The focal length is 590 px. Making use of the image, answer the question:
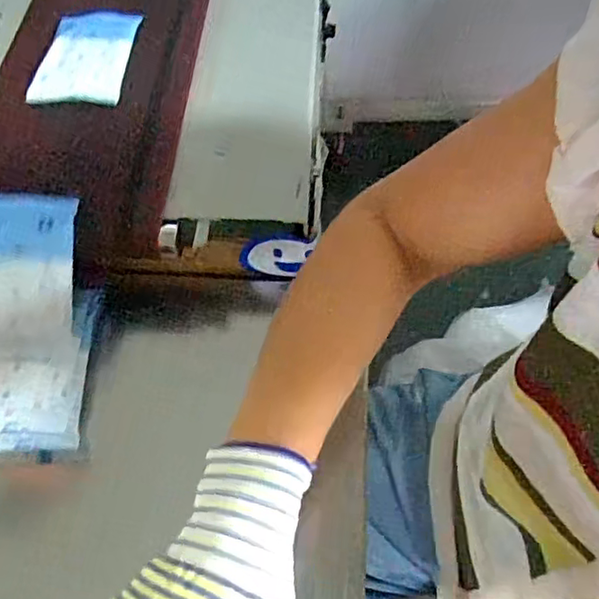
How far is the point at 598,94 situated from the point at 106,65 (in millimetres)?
487

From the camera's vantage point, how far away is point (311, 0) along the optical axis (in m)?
1.308

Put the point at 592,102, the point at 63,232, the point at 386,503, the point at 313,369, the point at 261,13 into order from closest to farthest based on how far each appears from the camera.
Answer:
1. the point at 592,102
2. the point at 313,369
3. the point at 63,232
4. the point at 386,503
5. the point at 261,13

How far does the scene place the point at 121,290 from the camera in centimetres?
57.9

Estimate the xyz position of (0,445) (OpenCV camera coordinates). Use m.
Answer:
(-0.232, 0.113, 0.465)

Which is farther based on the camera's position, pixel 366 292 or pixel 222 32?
pixel 222 32

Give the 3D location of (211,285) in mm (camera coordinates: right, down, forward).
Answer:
(-86, -14, 580)

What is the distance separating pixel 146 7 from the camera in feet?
2.545

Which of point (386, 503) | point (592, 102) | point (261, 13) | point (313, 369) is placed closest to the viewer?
point (592, 102)

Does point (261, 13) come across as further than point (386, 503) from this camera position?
Yes

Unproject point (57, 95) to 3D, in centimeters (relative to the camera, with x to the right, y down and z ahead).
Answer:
(-23.2, -19.5, 56.6)

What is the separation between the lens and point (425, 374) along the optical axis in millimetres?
640

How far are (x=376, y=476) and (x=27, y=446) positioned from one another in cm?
30.2

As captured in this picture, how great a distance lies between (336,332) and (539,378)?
118mm

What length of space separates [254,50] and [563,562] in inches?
52.40

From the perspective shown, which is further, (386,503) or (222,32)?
(222,32)

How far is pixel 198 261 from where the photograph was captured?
0.556 meters

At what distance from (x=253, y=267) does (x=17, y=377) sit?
8.65 inches

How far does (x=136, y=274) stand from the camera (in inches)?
22.27

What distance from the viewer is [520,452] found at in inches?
14.48

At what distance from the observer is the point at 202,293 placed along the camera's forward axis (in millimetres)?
590

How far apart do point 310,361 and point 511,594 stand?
0.240m

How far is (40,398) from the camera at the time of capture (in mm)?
468
